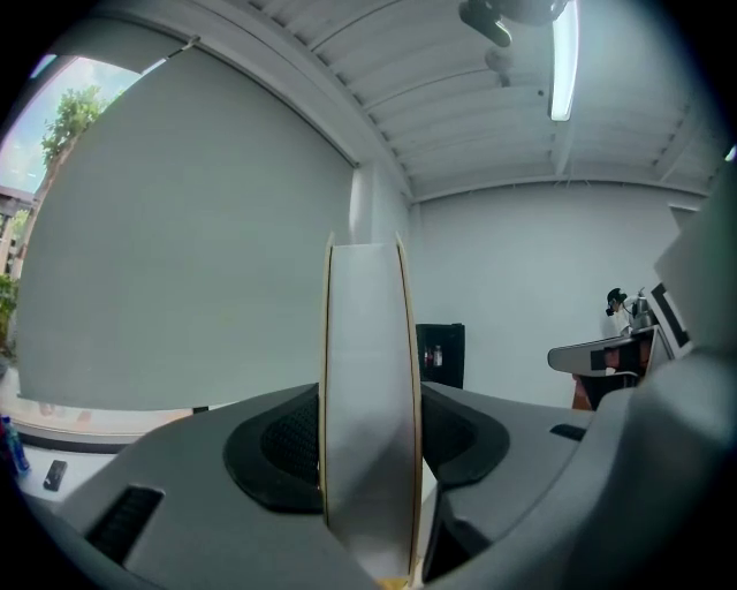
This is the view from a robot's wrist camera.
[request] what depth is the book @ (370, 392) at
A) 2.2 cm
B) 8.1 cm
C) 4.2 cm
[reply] B
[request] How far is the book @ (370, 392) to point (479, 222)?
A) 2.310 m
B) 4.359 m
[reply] A
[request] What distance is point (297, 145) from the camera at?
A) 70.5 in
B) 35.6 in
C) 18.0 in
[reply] B
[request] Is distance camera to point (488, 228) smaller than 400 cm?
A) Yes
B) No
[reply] A
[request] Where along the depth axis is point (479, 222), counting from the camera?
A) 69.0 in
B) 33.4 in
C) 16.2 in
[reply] A
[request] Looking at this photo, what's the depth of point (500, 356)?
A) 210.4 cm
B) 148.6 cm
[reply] B
